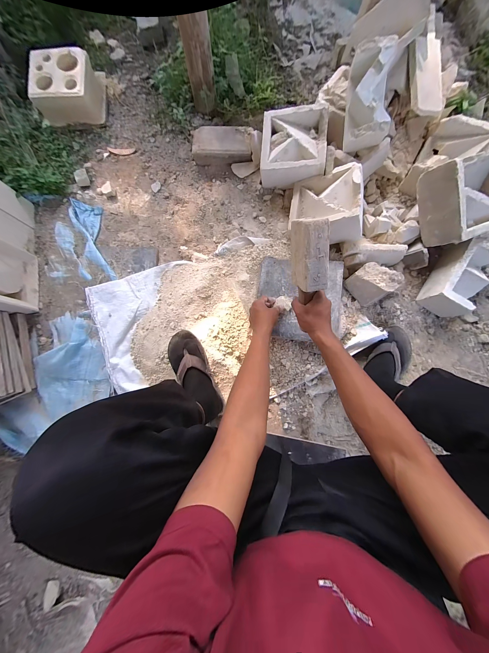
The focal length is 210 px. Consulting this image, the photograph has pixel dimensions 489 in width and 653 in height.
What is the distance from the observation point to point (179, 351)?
0.604 meters

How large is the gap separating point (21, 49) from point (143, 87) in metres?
0.520

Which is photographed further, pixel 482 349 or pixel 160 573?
pixel 482 349

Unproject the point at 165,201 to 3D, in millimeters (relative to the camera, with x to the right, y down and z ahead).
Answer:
(-292, -462, 794)

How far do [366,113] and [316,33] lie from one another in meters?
0.653

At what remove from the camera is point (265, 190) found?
2.496 ft

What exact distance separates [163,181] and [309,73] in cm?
72.1

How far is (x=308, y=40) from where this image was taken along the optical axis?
2.815 feet

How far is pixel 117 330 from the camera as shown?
69.9 cm

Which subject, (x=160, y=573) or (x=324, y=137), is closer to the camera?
(x=160, y=573)

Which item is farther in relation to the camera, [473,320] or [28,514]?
[473,320]

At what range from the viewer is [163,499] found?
0.748ft

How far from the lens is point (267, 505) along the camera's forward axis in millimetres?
319

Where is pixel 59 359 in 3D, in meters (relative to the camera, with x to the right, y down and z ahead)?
(-0.578, 0.104, 0.669)

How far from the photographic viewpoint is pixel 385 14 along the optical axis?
60.8 cm

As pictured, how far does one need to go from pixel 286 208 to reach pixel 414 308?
0.535m

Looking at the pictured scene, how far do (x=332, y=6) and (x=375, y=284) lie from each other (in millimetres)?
1203

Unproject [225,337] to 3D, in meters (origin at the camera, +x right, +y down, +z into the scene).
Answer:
(-0.057, 0.033, 0.638)

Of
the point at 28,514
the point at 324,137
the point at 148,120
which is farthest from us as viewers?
the point at 148,120

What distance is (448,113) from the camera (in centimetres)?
71.8

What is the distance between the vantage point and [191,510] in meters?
0.220

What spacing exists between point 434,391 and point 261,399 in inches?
13.54

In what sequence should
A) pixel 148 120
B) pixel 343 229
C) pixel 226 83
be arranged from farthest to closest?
1. pixel 148 120
2. pixel 226 83
3. pixel 343 229
